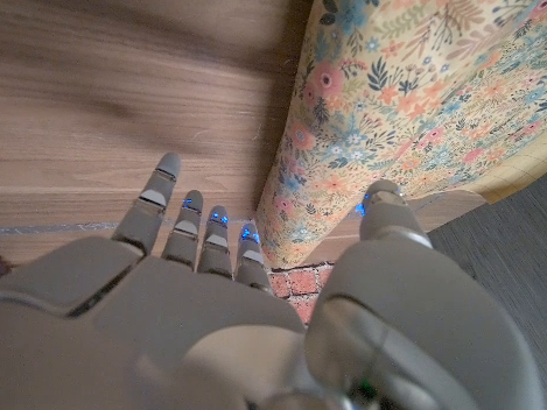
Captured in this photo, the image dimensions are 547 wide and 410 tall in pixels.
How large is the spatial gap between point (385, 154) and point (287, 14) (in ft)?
0.348

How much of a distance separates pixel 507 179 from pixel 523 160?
5.7 centimetres

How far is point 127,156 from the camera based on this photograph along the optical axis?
229 mm

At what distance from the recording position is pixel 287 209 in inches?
9.89

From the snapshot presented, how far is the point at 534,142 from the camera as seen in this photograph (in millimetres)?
407

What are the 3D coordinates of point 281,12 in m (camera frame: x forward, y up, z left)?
(0.171, 0.114, -0.004)

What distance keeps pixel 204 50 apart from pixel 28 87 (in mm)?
119

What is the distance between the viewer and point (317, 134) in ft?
0.582

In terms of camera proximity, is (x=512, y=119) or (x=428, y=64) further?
(x=512, y=119)

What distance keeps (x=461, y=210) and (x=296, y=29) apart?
2.127 ft

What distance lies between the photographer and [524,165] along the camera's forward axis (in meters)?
0.453

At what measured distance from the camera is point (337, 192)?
217mm

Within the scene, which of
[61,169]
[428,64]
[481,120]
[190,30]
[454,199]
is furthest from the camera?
[454,199]

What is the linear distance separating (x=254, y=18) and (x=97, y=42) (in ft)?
0.323

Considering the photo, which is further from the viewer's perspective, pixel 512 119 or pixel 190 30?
pixel 512 119

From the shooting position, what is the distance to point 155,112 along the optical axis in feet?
0.657

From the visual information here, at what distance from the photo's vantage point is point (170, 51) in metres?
0.167

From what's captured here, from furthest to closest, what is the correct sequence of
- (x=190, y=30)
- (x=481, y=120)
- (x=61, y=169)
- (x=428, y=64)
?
(x=481, y=120) > (x=61, y=169) > (x=190, y=30) > (x=428, y=64)

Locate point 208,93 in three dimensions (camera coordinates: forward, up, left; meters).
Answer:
(0.202, 0.081, 0.052)

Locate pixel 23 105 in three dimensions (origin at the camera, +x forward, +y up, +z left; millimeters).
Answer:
(163, 64, 174)

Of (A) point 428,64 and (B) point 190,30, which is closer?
(A) point 428,64

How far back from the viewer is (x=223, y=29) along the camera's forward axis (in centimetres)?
16.7

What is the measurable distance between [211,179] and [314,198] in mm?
129
